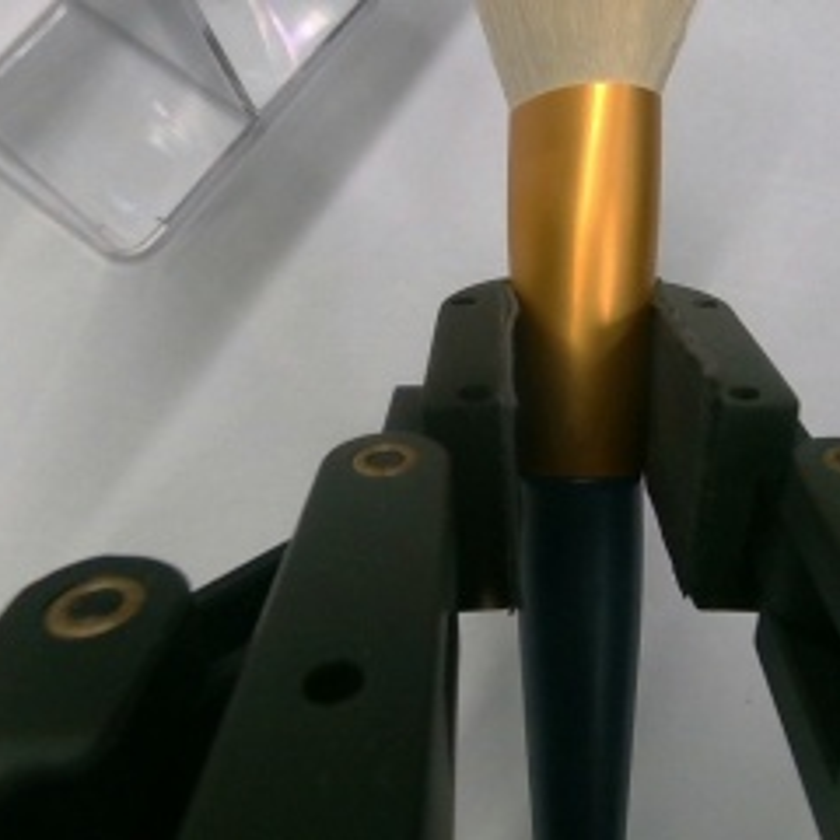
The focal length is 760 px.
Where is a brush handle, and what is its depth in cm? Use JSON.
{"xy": [582, 526], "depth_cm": 10.7}
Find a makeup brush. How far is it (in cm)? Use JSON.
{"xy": [582, 50], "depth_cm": 9.9}
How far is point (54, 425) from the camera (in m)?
0.156
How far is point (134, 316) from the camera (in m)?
0.161
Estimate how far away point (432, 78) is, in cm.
17.5
